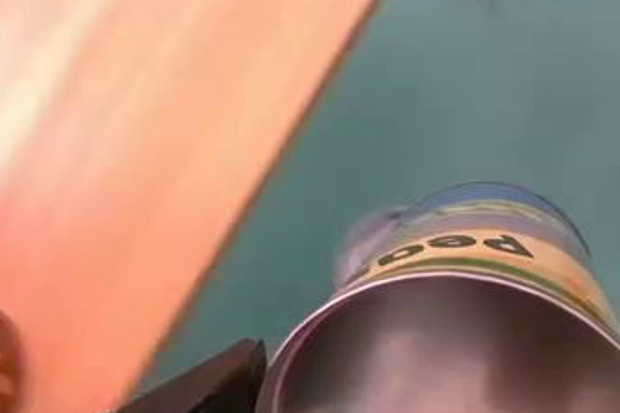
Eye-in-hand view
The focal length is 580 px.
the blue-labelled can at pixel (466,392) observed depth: 105 mm
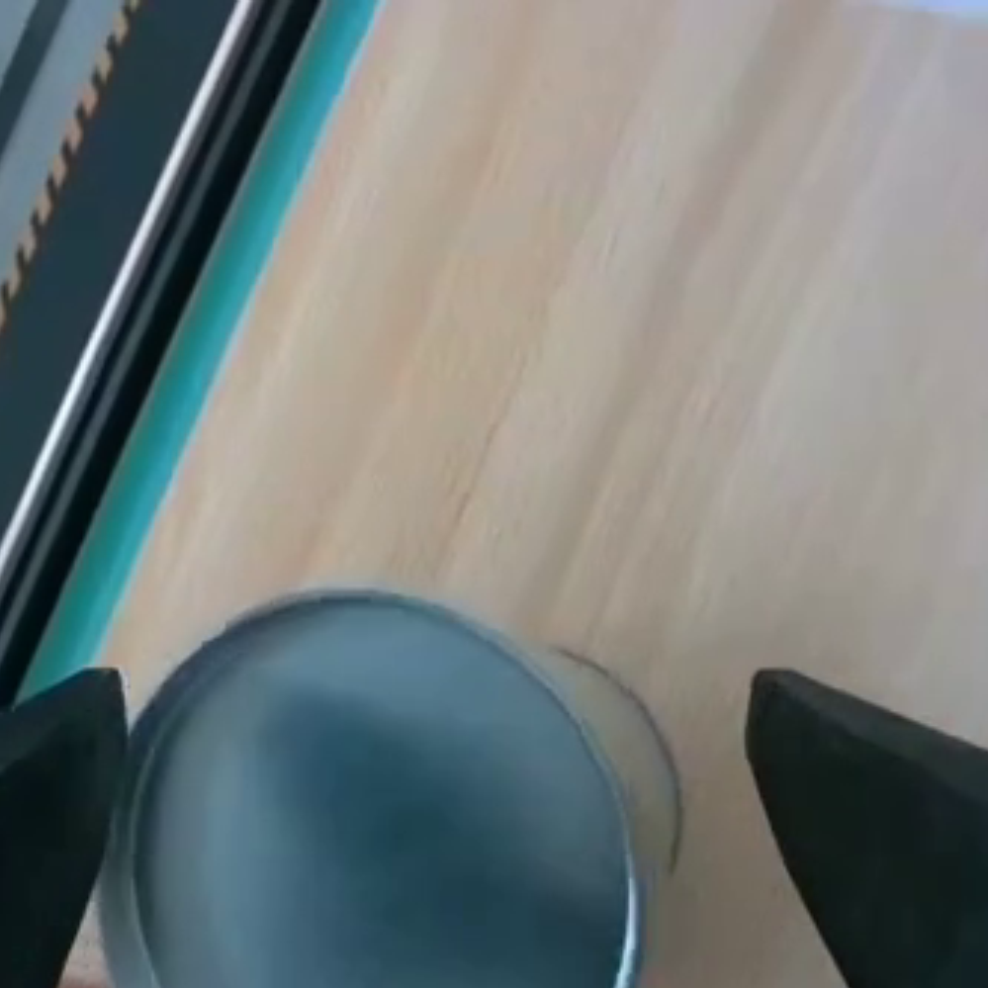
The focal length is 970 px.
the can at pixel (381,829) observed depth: 116 mm
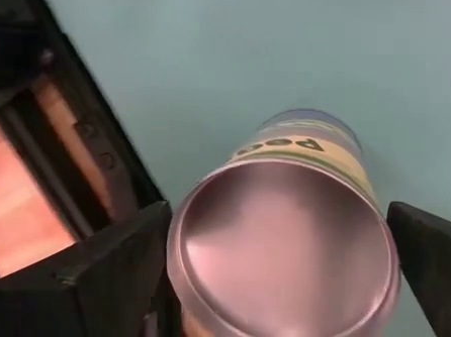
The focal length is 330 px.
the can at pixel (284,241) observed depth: 90 mm
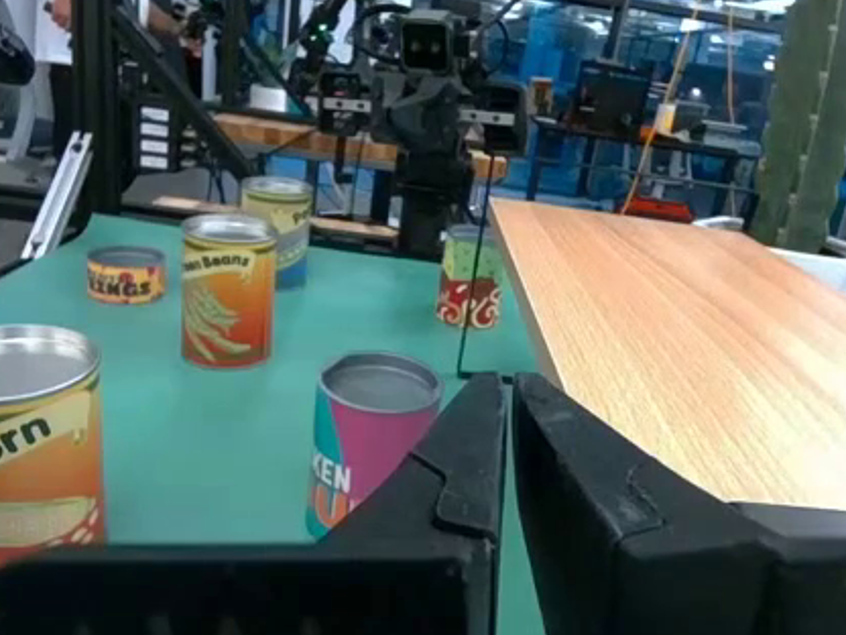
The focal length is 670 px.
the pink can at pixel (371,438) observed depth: 301 mm
